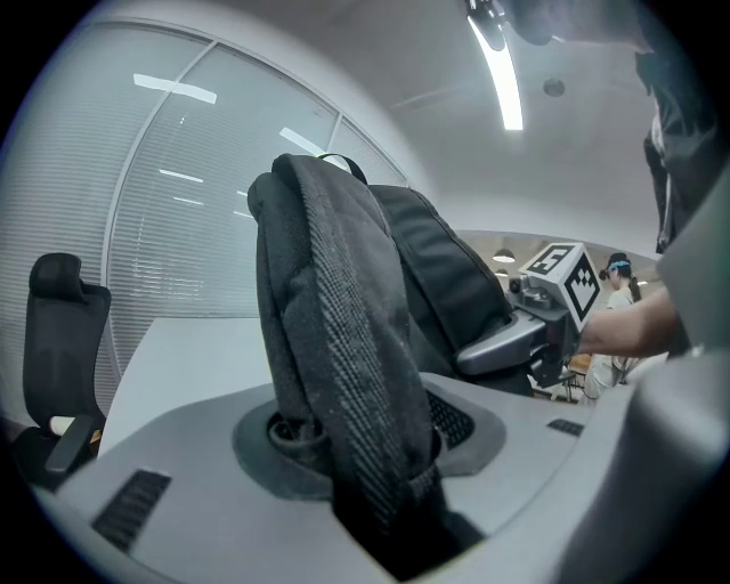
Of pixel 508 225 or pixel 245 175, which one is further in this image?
pixel 508 225

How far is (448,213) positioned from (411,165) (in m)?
1.08

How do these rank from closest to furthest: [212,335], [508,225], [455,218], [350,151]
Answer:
[212,335] → [350,151] → [508,225] → [455,218]

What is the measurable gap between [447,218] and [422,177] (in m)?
0.81

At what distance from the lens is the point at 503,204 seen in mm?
2026

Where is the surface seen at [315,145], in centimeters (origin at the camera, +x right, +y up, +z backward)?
(-35.6, 102.0, -95.6)

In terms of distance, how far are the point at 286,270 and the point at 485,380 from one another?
0.19 m

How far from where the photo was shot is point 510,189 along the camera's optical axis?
1.95 metres

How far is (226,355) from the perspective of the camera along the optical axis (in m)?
0.48

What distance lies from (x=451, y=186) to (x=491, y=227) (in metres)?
1.01

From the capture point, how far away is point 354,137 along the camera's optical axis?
1182 millimetres

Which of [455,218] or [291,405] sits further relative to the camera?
[455,218]

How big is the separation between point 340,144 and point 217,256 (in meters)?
1.20

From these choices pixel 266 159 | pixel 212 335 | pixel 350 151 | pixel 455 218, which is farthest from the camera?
pixel 455 218

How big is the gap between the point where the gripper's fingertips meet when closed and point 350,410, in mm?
53

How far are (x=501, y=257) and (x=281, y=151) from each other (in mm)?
4345

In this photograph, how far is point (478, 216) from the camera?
2.26 metres

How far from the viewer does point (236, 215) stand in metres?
0.73

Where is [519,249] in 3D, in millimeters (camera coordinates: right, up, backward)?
(3671, 1027, -3268)

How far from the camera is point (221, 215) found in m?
0.68

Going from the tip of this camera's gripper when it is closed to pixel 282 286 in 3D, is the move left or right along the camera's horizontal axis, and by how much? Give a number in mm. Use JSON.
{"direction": "left", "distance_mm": 46}

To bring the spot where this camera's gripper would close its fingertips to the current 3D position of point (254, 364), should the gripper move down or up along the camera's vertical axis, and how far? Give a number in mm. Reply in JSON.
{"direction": "down", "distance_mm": 192}

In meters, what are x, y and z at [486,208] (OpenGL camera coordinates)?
(1.849, 1.296, -2.188)

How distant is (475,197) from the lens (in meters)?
2.29

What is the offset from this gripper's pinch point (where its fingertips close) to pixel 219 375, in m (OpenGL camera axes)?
(-0.431, -0.189, -0.267)

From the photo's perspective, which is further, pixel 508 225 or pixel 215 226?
pixel 508 225

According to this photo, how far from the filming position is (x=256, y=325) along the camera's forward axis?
80.6 cm
